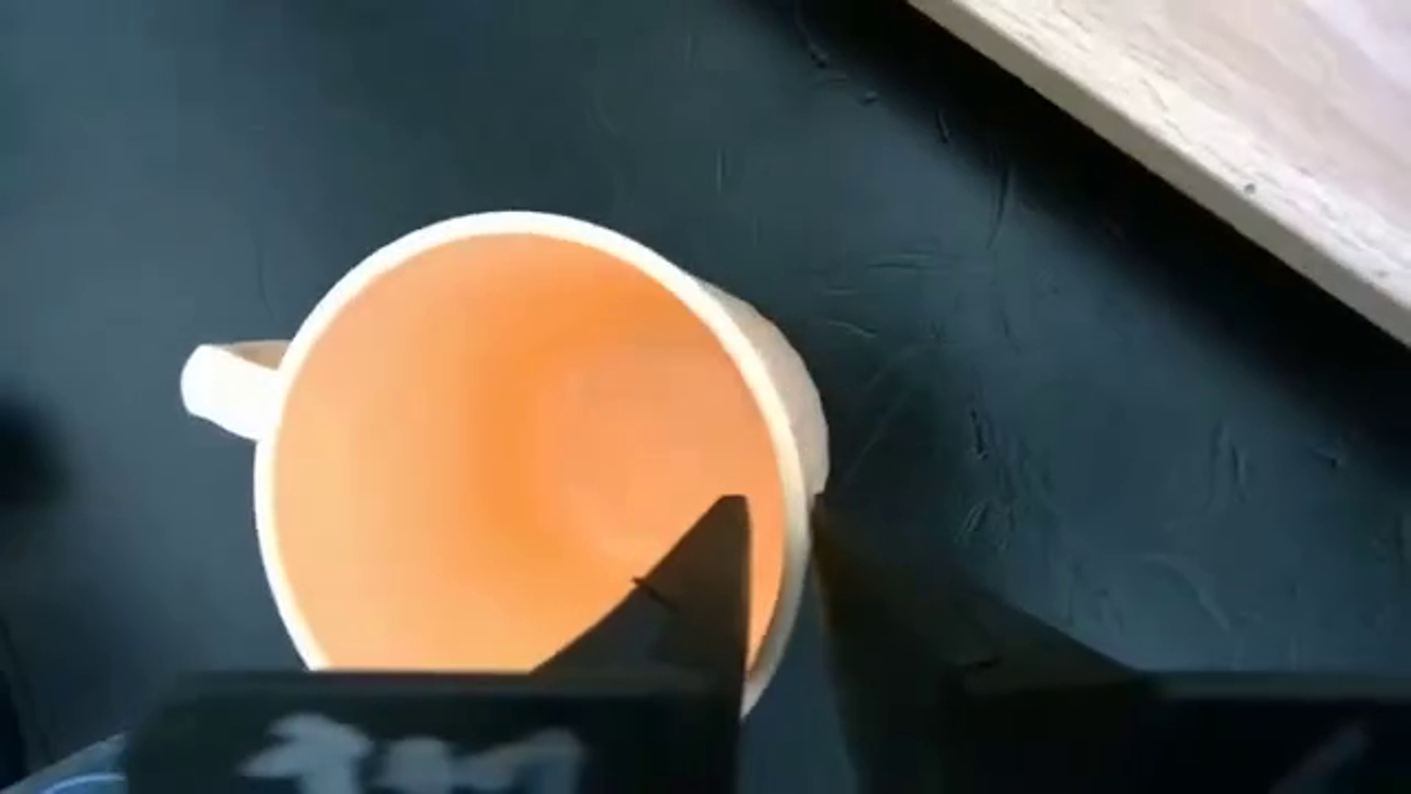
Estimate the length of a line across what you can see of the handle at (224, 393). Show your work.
True size ≈ 1.4 cm
Edge pixels: (216, 424), (238, 343)
Apparent size = sqrt((238 - 216)^2 + (424 - 343)^2) = 84 px
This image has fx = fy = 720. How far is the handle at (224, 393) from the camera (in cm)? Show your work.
Depth = focal length * true size / apparent size = 720 * 1.4 / 84 = 12.0 cm
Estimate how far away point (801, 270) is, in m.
0.18
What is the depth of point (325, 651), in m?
0.11
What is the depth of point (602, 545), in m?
0.16
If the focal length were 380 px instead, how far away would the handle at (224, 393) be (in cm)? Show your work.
Depth = focal length * true size / apparent size = 380 * 1.4 / 84 = 6.3 cm
